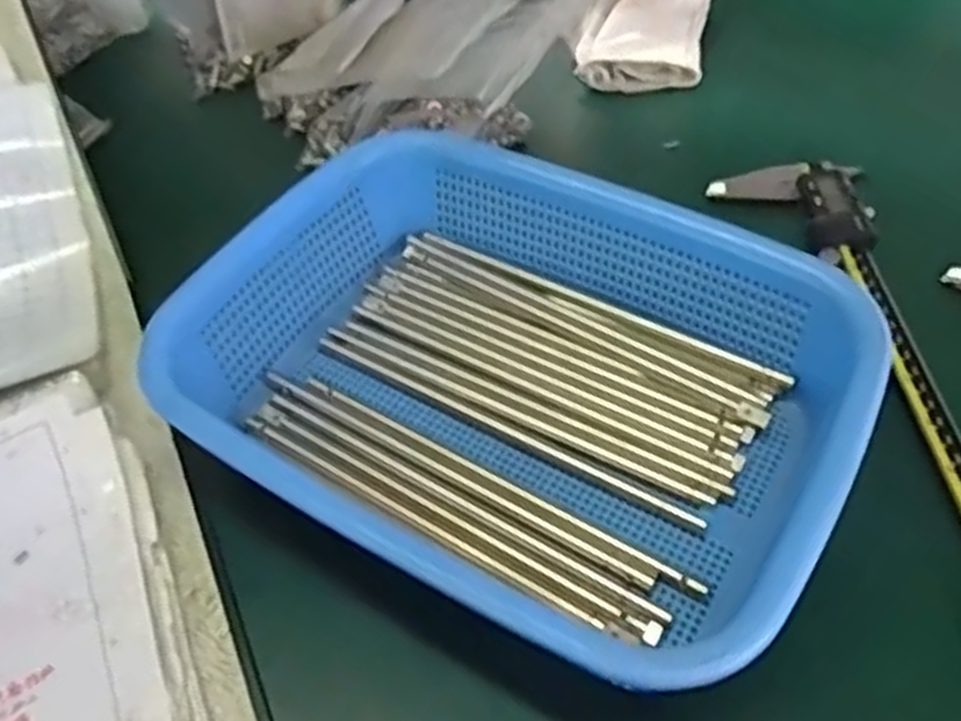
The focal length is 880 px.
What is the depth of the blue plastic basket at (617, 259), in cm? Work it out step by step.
Edge pixels: (209, 258), (817, 562)
True size: about 30.8 cm
Size in pixels = sqrt((817 - 209)^2 + (562 - 258)^2) = 680 px
Distance = focal length * true size / size in pixels = 880 * 30.8 / 680 = 39.9 cm
